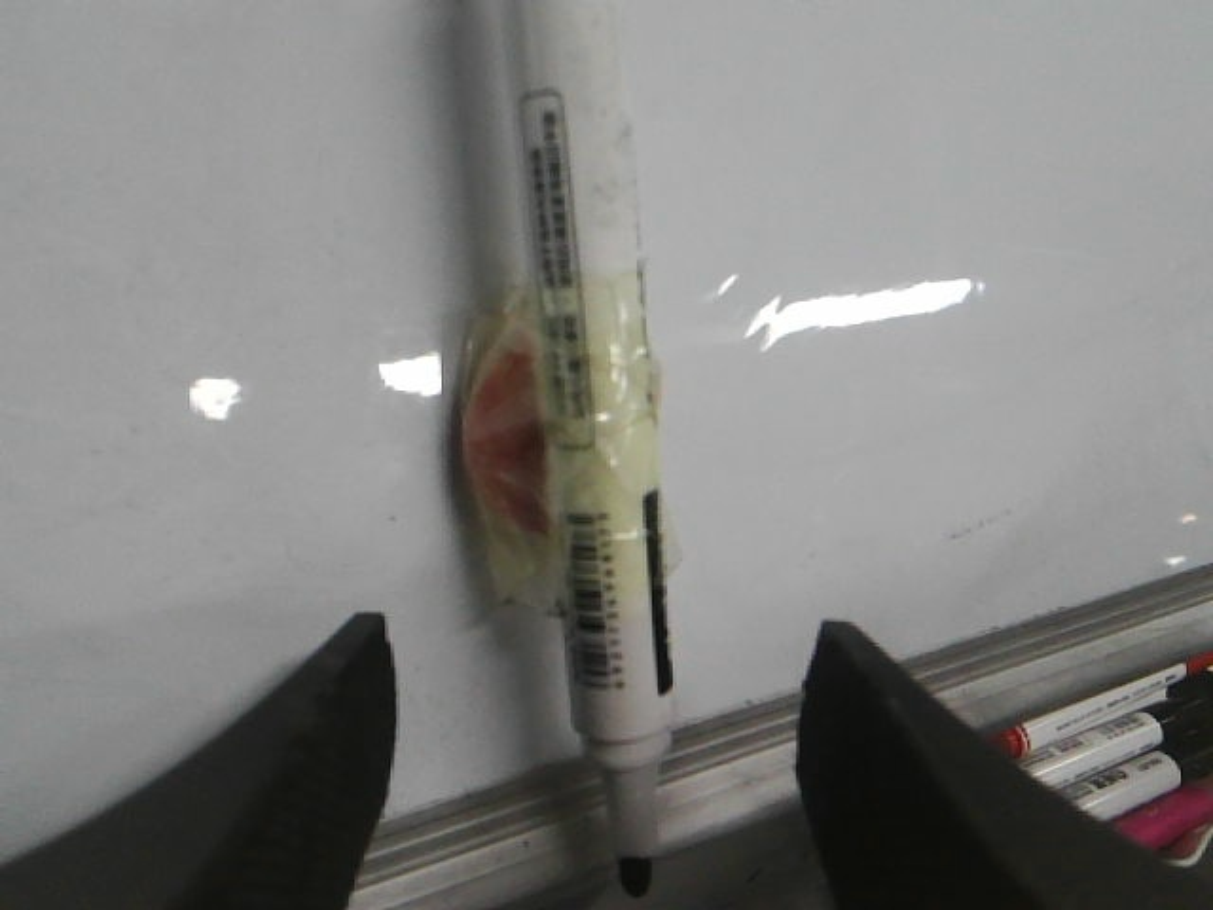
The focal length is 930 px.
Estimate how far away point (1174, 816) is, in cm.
36.4
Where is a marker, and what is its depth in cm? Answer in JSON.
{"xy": [579, 162], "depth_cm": 12.1}
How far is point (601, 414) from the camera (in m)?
0.126
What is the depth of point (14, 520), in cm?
11.5
